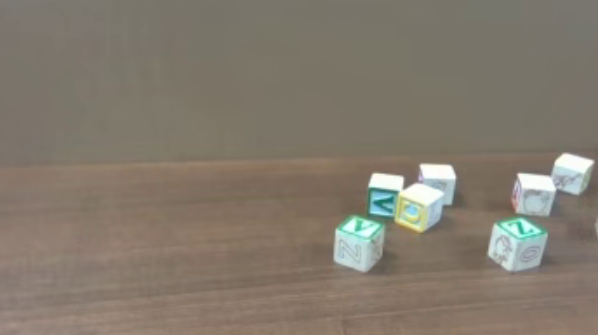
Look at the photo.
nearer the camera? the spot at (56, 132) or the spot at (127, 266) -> the spot at (127, 266)
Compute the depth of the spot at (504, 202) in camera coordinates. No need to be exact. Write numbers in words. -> five hundred forty-three millimetres
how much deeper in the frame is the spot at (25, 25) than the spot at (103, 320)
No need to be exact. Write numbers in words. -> one hundred seventy-four millimetres
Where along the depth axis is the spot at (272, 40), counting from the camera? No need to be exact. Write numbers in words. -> five hundred seventy-nine millimetres
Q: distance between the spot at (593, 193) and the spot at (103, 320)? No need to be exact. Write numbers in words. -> four hundred seventy-five millimetres
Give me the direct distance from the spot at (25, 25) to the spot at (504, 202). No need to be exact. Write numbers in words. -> four hundred eighty-eight millimetres
